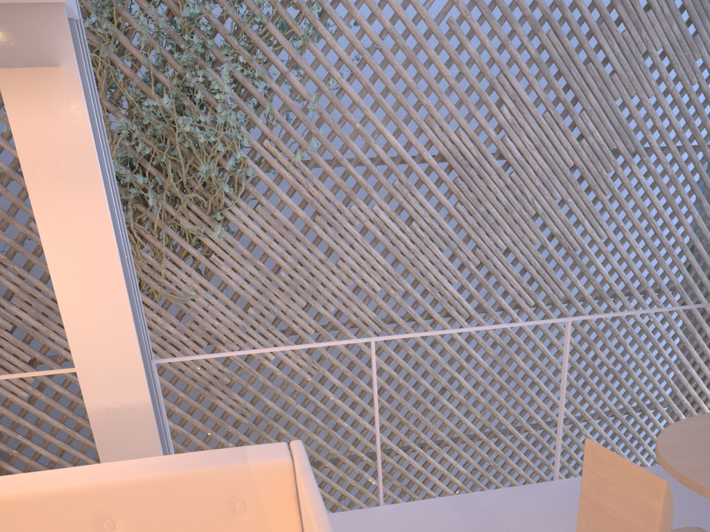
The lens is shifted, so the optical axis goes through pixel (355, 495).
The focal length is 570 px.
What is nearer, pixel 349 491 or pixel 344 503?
pixel 349 491

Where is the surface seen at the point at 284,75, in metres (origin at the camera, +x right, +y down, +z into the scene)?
(-0.31, -1.87, 2.54)

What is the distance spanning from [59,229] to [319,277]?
1.84 m

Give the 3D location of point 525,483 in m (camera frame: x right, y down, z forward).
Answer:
(1.15, -0.08, 3.86)

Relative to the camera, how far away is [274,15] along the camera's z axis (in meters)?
2.49

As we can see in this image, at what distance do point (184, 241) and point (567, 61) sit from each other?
2127mm

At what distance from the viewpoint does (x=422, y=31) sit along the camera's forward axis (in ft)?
12.1

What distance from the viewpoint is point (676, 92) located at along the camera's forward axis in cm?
310

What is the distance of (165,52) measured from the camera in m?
2.38

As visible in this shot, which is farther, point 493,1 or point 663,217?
point 663,217

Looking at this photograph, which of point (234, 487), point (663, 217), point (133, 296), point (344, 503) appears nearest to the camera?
point (234, 487)

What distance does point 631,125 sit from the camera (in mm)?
4157

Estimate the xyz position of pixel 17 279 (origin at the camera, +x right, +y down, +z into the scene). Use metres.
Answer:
(-1.49, -0.95, 2.52)

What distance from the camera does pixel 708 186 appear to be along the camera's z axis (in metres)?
3.37

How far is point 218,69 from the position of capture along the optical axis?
2.41 metres

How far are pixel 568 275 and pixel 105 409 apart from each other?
2.89 metres

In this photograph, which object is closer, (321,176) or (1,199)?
(321,176)

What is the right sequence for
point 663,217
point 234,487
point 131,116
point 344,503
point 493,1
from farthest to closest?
point 344,503
point 663,217
point 493,1
point 131,116
point 234,487

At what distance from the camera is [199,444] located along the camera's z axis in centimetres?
303

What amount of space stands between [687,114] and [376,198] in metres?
1.87

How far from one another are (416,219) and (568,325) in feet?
5.46

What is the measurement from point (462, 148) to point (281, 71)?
0.94 m

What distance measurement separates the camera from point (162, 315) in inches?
108
